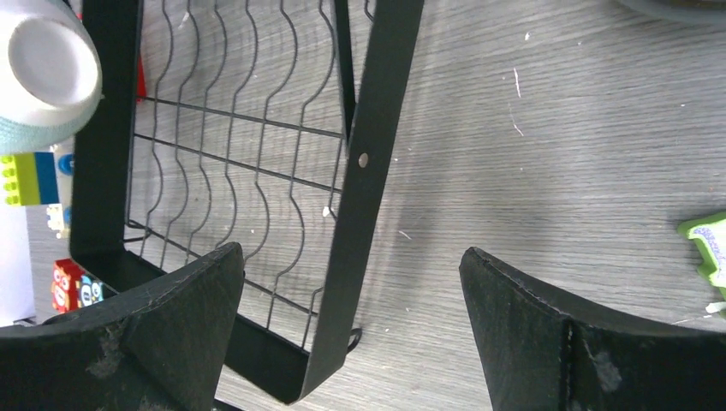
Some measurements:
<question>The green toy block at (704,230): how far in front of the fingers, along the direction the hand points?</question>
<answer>1.4 centimeters</answer>
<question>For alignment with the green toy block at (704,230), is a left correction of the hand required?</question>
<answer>Nope</answer>
